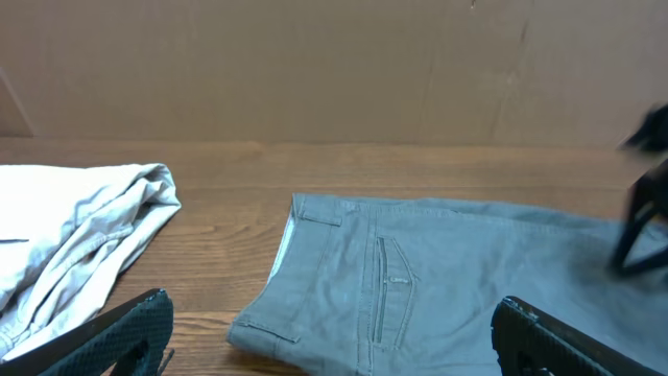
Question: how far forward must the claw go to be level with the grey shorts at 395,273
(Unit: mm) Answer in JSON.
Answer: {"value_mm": 197}

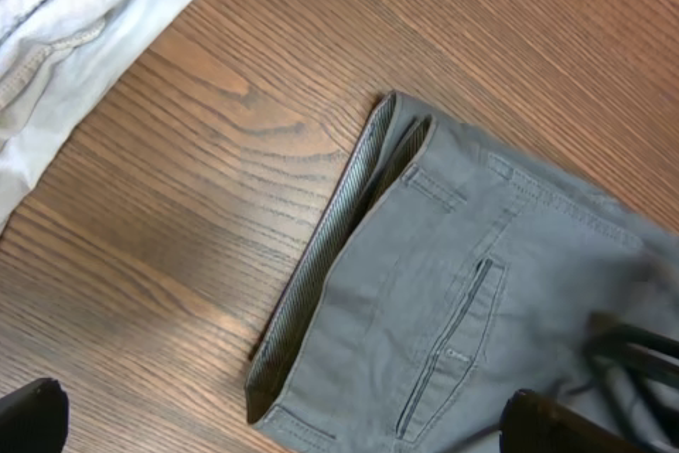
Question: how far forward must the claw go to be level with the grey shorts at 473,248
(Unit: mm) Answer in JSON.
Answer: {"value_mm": 203}

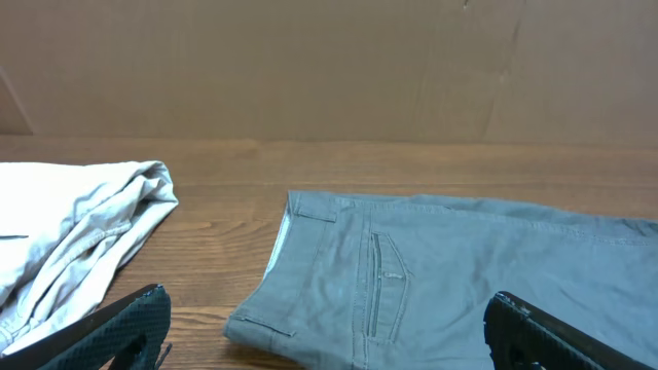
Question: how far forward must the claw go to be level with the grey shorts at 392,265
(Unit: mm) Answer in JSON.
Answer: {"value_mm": 200}

